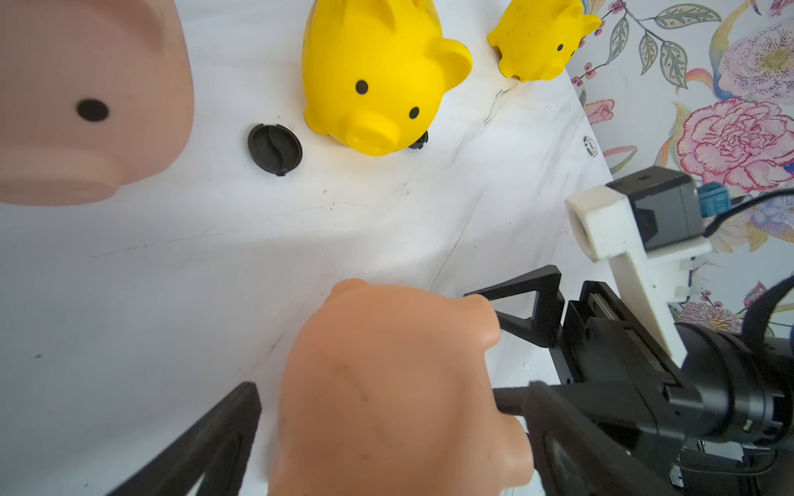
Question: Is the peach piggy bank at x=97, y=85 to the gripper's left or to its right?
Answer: left

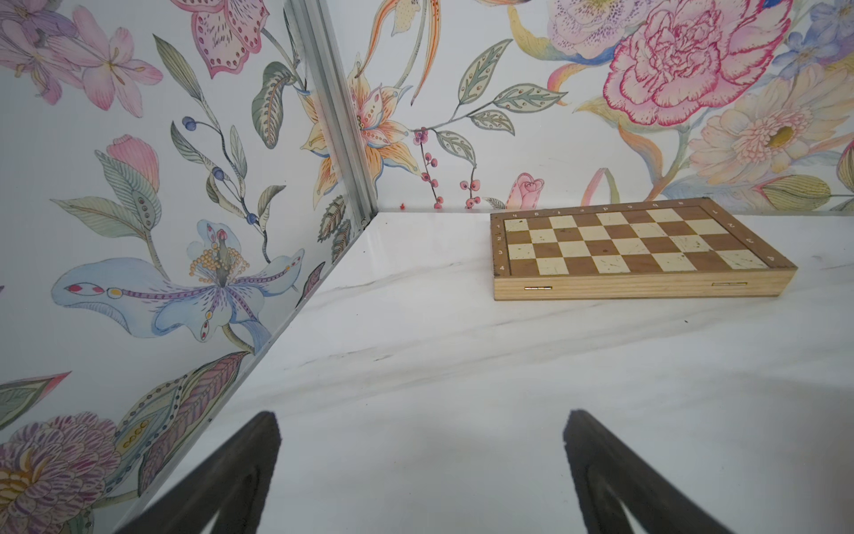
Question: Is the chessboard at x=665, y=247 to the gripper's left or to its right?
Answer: right

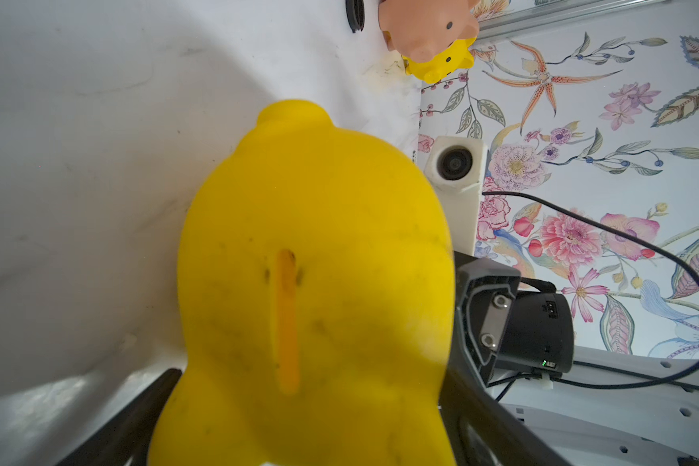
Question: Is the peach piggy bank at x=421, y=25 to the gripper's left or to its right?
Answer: right

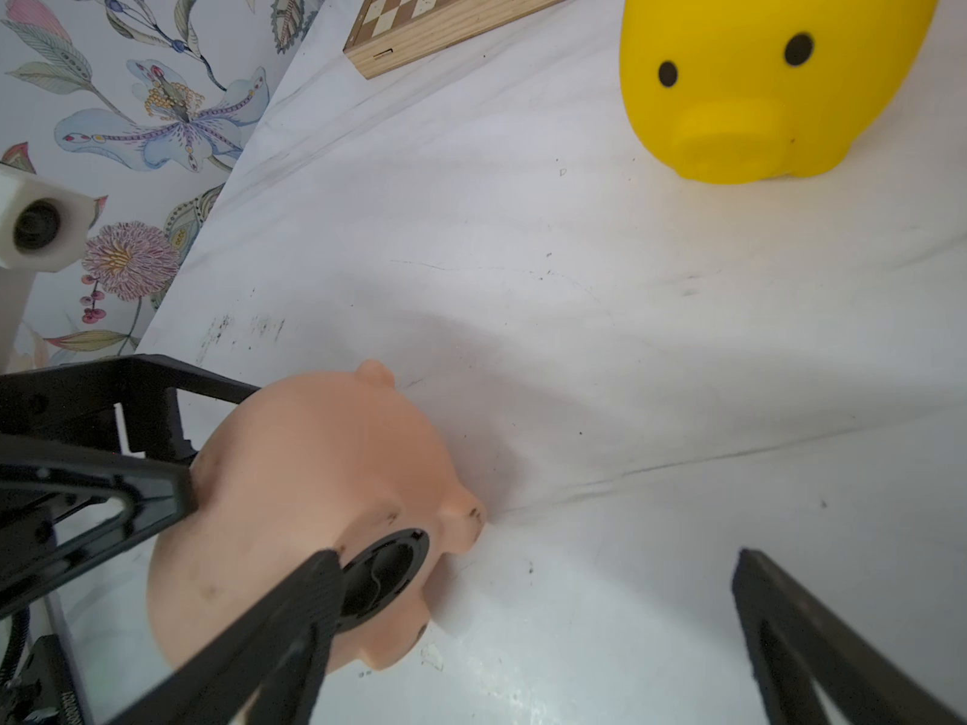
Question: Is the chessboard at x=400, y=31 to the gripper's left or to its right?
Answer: left

